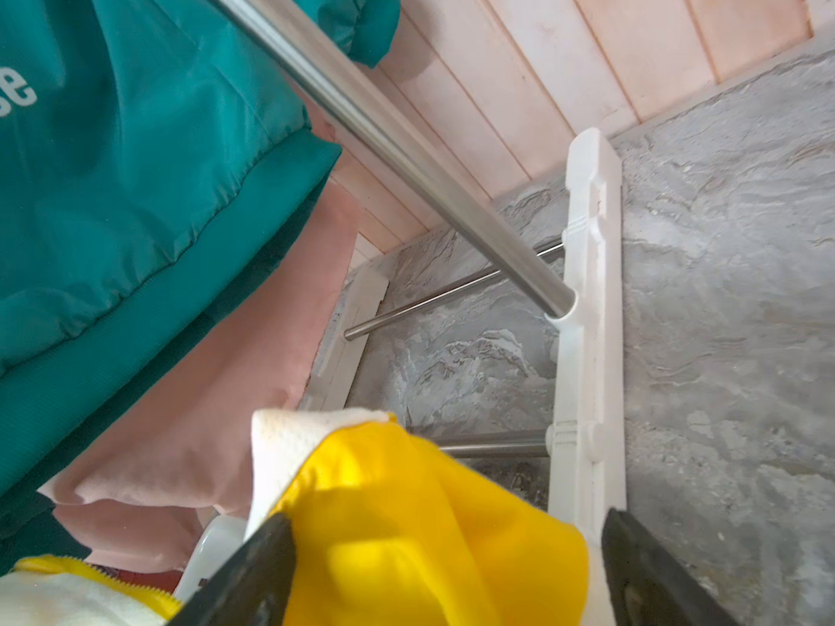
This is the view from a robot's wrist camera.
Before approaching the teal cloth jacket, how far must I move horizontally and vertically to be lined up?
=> Left by 234 mm; up by 45 mm.
